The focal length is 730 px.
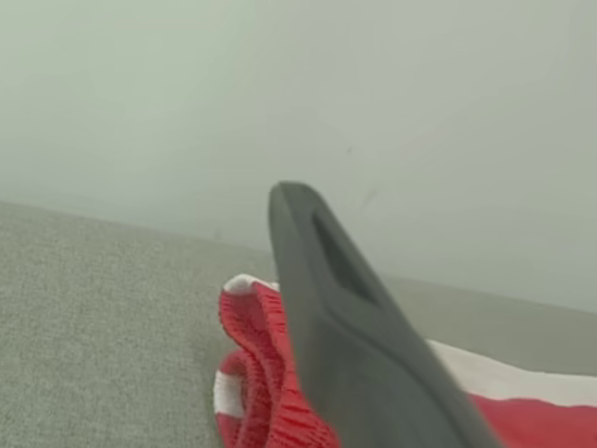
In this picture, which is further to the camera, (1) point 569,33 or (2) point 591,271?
(2) point 591,271

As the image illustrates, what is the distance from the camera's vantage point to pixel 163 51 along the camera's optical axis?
0.565 meters

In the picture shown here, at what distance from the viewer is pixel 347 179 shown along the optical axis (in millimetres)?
651

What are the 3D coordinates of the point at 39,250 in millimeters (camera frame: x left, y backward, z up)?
(144, -392, -16)

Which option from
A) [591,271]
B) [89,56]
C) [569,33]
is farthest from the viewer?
[591,271]

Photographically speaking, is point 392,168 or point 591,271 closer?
point 392,168

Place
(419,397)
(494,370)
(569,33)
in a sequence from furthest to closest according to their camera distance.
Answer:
(569,33) → (494,370) → (419,397)

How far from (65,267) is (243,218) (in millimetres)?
275

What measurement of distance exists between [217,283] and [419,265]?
1.030 ft

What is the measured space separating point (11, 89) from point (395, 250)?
0.367 m

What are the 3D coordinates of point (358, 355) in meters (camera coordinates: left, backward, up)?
(-0.006, -0.083, -0.014)

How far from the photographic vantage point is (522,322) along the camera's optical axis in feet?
1.705

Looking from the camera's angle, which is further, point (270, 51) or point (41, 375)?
point (270, 51)

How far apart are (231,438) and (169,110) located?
34.7cm

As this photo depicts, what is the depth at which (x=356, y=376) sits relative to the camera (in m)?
0.083

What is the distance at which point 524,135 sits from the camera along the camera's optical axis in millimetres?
667

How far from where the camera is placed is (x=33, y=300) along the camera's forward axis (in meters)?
0.345

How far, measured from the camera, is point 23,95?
554mm

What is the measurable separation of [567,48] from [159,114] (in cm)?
33.2

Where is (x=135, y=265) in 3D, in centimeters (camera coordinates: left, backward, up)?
(9.3, -41.5, -2.5)

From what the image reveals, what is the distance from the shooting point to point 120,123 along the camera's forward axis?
58.3cm

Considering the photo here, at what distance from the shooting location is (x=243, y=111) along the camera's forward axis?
60.4 cm

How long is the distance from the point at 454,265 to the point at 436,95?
0.546 ft
